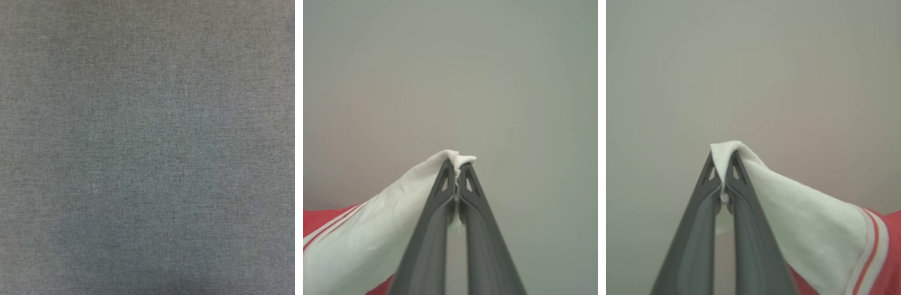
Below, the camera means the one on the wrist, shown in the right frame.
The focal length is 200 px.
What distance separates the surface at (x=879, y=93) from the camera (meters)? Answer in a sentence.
The z-distance from the camera to the surface at (x=879, y=93) is 0.355 m.
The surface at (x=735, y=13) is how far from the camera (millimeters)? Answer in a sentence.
The range from the camera to the surface at (x=735, y=13) is 247 mm.
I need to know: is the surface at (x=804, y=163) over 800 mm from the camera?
No
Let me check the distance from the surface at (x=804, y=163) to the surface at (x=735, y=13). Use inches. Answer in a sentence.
Measured point to point, the surface at (x=804, y=163) and the surface at (x=735, y=13) are 9.6 in apart.
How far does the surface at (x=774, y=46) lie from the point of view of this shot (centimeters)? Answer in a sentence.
From the lens, the surface at (x=774, y=46) is about 27.5 cm away.
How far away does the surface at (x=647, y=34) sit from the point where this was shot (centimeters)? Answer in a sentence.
From where the picture was taken, the surface at (x=647, y=34) is about 22.2 cm away.
